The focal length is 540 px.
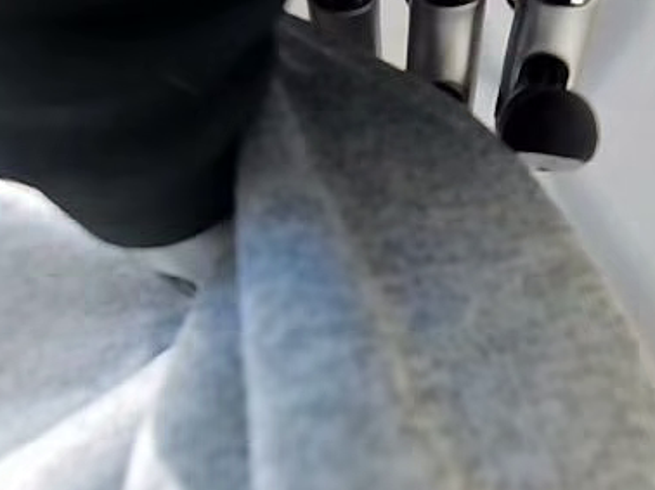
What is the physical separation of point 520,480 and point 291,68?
0.226 ft

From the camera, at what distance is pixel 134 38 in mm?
60

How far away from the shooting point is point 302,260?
0.07 m

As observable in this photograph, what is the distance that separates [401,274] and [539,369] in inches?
0.87

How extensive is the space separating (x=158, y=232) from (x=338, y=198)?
1.14 inches

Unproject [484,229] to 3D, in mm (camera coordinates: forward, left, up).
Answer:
(79, -23, 2)

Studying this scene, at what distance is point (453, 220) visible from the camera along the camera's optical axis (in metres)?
0.08

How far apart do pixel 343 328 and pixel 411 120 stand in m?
0.04

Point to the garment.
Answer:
[383, 385]

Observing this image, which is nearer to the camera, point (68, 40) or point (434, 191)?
point (68, 40)

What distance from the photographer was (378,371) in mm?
66

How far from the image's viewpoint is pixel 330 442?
62 millimetres

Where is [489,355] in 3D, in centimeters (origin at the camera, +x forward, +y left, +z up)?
(7.1, -2.1, -1.5)

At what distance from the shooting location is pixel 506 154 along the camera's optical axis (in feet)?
0.28

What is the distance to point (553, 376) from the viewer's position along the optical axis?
0.07 m

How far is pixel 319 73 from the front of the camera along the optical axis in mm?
90
